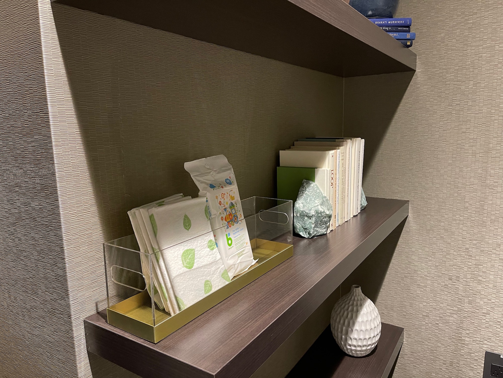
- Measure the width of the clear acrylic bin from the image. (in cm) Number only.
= 11.2
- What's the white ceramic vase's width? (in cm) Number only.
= 13.6
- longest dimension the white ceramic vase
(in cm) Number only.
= 19.3
